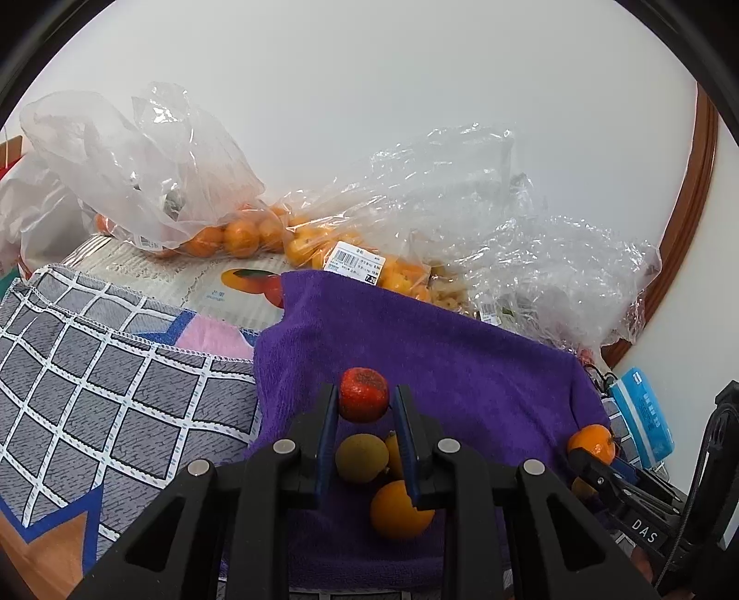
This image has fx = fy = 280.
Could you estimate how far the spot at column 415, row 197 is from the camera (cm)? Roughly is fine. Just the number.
28
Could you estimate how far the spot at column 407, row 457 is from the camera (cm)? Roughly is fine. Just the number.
8
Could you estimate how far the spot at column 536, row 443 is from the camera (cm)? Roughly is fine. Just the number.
20
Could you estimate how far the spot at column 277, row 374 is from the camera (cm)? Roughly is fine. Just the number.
14
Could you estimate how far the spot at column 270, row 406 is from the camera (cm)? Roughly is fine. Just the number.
13
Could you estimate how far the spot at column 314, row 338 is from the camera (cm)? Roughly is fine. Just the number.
17
